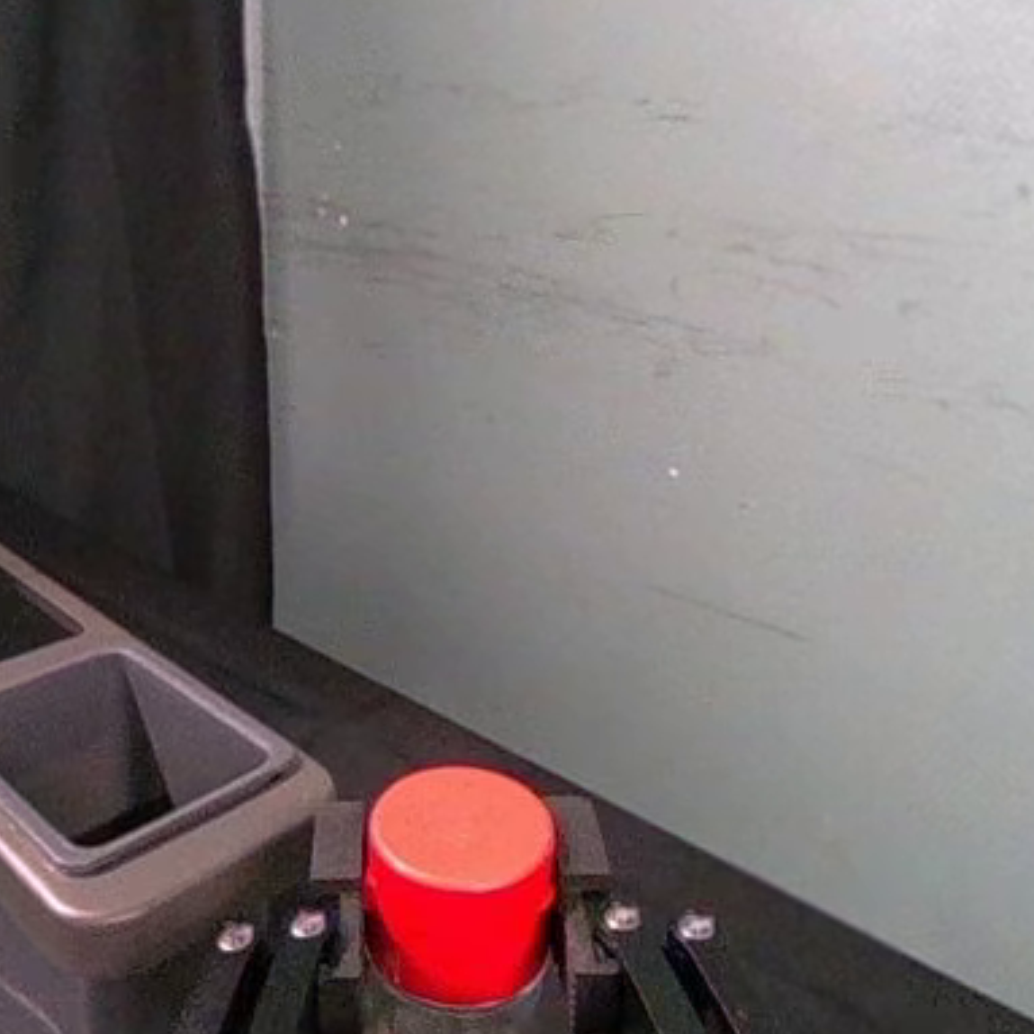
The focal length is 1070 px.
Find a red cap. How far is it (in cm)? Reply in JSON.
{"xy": [495, 878], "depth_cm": 12.8}
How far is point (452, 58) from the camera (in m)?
0.807
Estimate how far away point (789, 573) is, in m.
0.716
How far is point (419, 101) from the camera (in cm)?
83.5
